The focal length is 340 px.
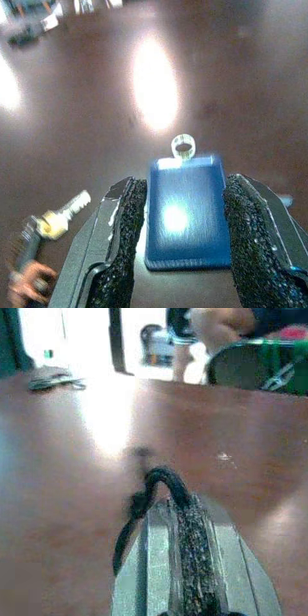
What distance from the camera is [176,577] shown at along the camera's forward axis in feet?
0.25

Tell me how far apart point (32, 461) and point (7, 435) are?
94 mm

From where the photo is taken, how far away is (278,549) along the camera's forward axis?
249 millimetres

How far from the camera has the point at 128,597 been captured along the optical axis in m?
0.07

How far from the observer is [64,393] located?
598 mm

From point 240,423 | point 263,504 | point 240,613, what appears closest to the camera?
point 240,613

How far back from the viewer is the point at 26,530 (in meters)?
0.26

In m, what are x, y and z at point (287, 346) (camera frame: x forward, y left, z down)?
(0.848, -0.335, -0.289)

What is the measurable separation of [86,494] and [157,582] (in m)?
0.24

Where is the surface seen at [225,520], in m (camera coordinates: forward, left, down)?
(0.091, -0.019, 0.016)

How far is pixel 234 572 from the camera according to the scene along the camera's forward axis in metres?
0.07

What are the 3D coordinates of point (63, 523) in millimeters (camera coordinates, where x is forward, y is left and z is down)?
(268, 73, 50)

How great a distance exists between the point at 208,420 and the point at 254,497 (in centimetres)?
19.5

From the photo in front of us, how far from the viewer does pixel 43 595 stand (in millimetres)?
208

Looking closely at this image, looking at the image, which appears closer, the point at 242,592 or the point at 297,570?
the point at 242,592

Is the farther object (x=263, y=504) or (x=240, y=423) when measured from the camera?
(x=240, y=423)

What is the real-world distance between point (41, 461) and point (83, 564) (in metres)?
0.17

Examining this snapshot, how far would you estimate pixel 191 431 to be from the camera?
44.1 cm

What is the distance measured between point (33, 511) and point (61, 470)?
6.8 centimetres

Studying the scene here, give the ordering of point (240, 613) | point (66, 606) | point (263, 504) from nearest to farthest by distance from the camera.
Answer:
1. point (240, 613)
2. point (66, 606)
3. point (263, 504)

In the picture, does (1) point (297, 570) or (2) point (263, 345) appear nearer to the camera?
(1) point (297, 570)

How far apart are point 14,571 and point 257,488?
0.22m

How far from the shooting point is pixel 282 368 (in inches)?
34.29
